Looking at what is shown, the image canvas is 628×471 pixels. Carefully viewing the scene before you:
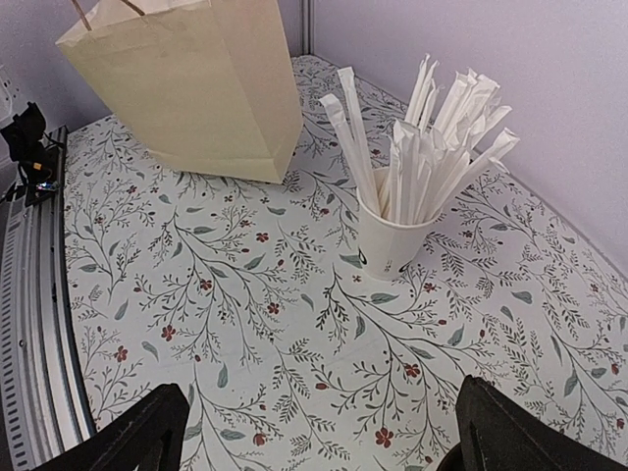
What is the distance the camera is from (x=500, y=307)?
356 millimetres

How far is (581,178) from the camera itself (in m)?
0.418

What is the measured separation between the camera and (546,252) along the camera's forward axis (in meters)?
0.409

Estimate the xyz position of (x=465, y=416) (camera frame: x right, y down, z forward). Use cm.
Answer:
(4.9, 6.0, 9.1)

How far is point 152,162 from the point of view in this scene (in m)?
0.541

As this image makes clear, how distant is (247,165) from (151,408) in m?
0.376

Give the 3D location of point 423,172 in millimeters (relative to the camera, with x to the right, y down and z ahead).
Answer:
(75, -42, 221)

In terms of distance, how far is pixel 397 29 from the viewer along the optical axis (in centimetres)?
61.8

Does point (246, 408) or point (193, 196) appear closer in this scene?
point (246, 408)

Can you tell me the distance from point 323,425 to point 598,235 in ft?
1.711

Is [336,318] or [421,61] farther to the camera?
[421,61]

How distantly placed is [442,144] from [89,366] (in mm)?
409

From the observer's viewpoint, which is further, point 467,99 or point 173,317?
point 173,317

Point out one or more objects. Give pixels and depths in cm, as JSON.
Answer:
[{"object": "straw cup", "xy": [397, 235], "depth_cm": 30.6}]

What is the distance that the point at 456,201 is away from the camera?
18.68 inches

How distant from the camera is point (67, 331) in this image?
0.325 m

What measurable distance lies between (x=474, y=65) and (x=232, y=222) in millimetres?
500

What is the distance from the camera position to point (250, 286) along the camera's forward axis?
379 millimetres
